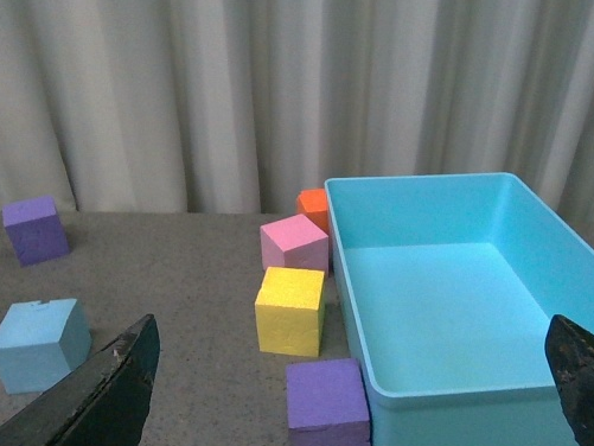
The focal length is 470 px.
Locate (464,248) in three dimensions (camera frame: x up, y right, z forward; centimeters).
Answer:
(-3.4, 22.3, 62.7)

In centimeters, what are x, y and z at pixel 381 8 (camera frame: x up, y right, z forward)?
(28.2, 11.1, 61.7)

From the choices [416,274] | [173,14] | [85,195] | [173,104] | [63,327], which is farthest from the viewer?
[85,195]

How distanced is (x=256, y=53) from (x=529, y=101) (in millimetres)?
382

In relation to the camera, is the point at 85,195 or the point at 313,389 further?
the point at 85,195

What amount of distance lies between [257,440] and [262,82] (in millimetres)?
465

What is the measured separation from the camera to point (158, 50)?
2.021 ft

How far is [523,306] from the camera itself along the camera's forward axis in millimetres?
521

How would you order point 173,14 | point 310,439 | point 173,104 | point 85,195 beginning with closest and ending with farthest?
1. point 310,439
2. point 173,14
3. point 173,104
4. point 85,195

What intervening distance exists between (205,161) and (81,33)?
0.757ft

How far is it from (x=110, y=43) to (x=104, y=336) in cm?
35.6

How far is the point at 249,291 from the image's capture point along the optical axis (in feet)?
1.827

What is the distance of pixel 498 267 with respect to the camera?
587mm

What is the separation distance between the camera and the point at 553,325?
9.8cm

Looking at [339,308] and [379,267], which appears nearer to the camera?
[339,308]

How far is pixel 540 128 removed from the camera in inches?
26.46

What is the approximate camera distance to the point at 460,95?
2.201 feet

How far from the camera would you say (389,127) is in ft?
2.236

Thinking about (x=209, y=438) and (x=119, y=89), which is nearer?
(x=209, y=438)

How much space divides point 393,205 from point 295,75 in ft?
0.736

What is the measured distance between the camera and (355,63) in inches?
25.81

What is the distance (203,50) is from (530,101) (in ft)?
1.480

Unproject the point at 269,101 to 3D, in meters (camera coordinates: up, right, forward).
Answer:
(0.175, -0.039, 0.681)
